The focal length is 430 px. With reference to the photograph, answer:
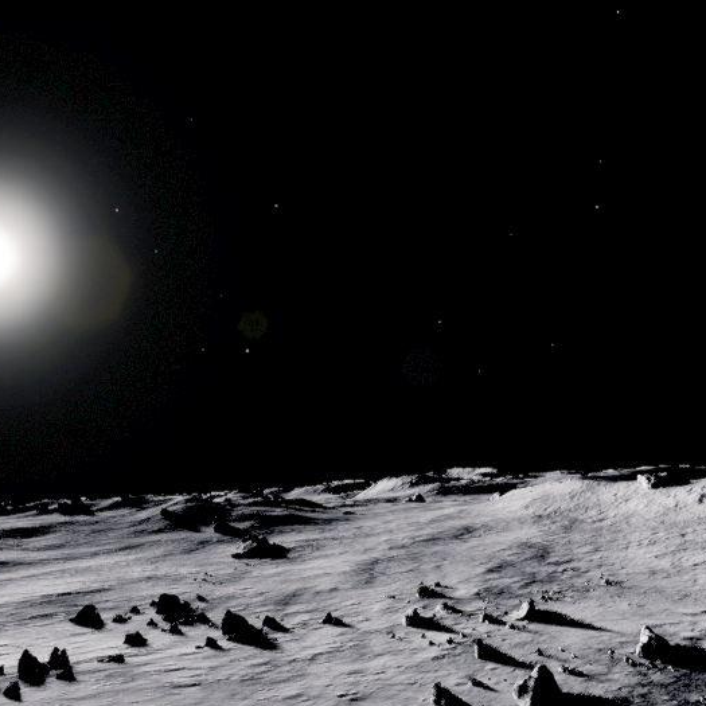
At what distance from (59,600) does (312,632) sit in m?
28.5

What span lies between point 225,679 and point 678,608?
25.9 metres

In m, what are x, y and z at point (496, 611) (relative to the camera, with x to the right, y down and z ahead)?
(8.80, 16.17, 27.93)

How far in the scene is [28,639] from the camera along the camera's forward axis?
2591 cm

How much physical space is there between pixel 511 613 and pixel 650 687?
34.5 ft

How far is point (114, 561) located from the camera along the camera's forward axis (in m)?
64.2

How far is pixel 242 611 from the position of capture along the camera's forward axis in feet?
104

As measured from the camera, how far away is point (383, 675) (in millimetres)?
18056

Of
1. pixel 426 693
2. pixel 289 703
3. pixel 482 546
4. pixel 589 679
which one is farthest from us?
pixel 482 546

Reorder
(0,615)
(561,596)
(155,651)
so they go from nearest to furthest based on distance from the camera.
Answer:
1. (155,651)
2. (561,596)
3. (0,615)

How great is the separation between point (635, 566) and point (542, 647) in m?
23.1

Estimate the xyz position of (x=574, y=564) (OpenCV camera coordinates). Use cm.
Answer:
(1998, 1934, 4123)

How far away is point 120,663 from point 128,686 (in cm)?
435

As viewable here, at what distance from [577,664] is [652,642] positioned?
3.51 metres

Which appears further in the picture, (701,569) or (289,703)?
(701,569)

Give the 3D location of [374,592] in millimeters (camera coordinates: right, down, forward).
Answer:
(1523, 19488, 35561)

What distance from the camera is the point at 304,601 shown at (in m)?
33.8

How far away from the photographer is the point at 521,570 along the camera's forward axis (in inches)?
1573

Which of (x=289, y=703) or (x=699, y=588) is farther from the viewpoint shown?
(x=699, y=588)

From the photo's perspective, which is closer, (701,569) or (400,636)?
(400,636)

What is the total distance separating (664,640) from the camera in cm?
1996

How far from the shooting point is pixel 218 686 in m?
16.7

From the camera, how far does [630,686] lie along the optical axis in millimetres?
16999
